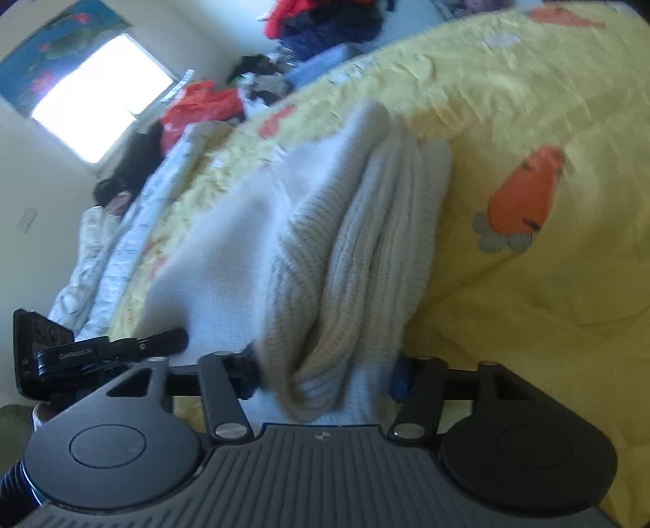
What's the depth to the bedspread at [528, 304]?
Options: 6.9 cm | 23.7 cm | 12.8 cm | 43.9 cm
12.8 cm
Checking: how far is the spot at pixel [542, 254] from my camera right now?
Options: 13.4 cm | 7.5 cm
13.4 cm
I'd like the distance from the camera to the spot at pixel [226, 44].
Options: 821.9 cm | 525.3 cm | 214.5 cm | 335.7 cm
214.5 cm
